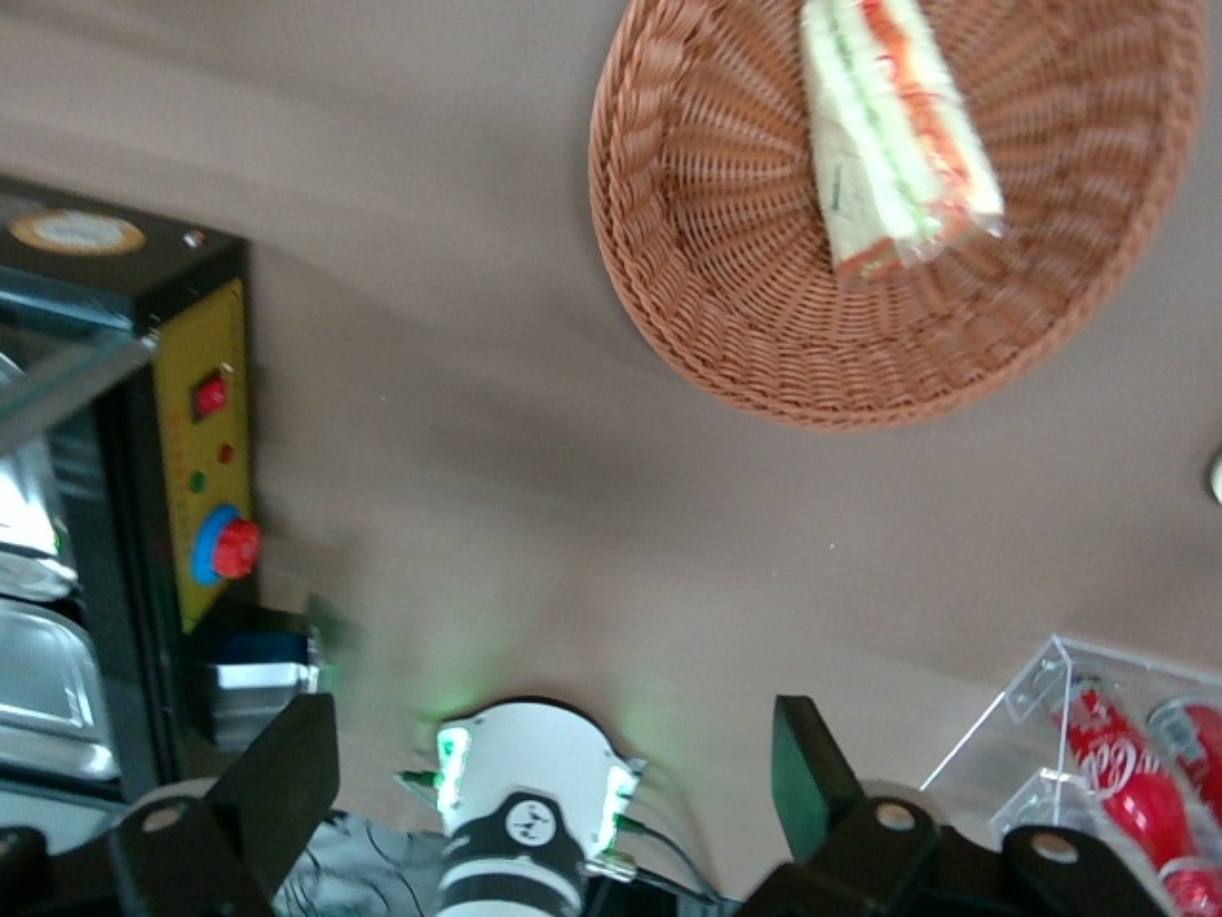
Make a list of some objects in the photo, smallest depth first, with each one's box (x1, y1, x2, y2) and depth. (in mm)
wrapped sandwich: [800, 0, 1004, 285]; 315 mm
brown wicker basket: [590, 0, 1207, 430]; 432 mm
black yellow oven: [0, 180, 260, 802]; 436 mm
silver metal tray: [0, 352, 76, 602]; 480 mm
red soda bottle: [1065, 674, 1222, 917]; 520 mm
silver metal tray: [0, 598, 118, 779]; 555 mm
clear plastic container: [922, 634, 1222, 913]; 642 mm

